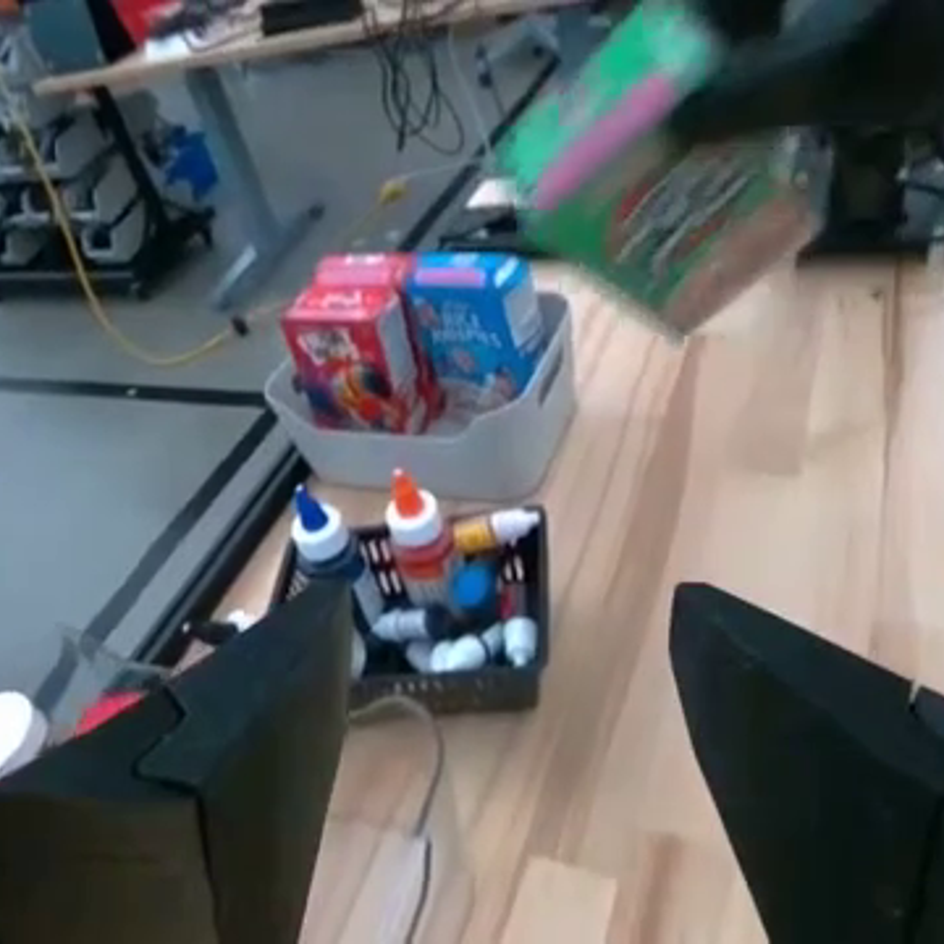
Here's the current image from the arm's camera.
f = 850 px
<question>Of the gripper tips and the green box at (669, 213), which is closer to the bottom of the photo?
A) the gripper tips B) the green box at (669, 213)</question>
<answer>A</answer>
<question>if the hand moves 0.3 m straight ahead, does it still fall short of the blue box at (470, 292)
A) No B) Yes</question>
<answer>B</answer>
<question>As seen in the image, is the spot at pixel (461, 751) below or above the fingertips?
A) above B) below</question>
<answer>B</answer>
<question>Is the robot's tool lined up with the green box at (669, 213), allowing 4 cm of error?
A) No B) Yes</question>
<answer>A</answer>
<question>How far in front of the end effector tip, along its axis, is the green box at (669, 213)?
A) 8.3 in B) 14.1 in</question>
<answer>A</answer>
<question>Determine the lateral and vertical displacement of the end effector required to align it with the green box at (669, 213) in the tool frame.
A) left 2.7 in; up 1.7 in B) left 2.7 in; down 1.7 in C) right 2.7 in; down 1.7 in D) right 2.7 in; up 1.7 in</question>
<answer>D</answer>
